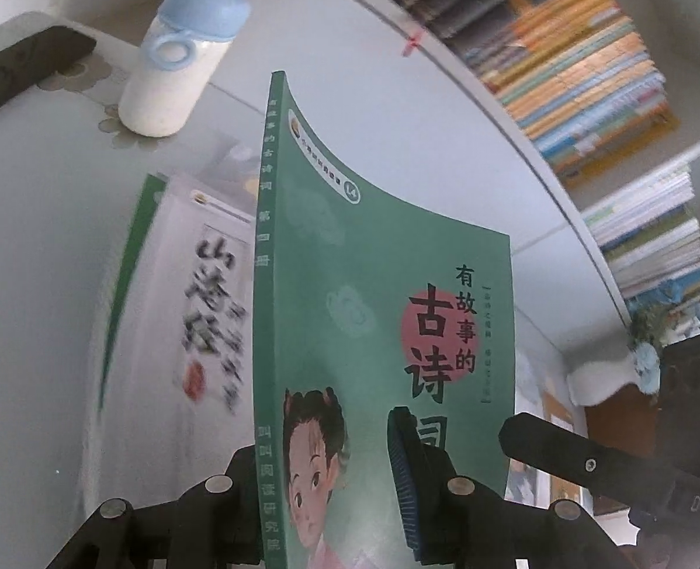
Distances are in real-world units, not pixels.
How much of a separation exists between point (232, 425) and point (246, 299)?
67 mm

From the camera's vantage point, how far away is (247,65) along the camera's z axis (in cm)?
32.3

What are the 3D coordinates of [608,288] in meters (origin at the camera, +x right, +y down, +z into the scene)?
(0.478, -0.006, 0.542)

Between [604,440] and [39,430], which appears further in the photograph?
[604,440]

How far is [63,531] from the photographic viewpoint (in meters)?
0.10

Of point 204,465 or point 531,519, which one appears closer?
point 531,519

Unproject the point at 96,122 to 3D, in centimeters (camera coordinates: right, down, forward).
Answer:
(-20.7, -14.2, 22.3)

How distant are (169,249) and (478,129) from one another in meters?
0.35

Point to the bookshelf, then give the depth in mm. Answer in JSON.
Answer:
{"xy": [607, 111], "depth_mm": 343}

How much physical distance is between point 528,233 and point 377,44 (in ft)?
1.09

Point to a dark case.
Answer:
(23,70)

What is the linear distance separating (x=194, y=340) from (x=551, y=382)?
0.65 m

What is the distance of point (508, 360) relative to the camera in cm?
16.9

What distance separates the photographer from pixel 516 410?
17.05 inches

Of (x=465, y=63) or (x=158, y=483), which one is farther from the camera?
(x=465, y=63)

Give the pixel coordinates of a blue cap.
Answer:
(204,8)

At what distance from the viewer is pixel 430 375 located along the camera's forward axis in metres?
0.15

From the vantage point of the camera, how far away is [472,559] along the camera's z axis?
0.165 ft

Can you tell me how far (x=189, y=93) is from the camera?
233 mm

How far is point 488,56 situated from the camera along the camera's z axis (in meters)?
0.33
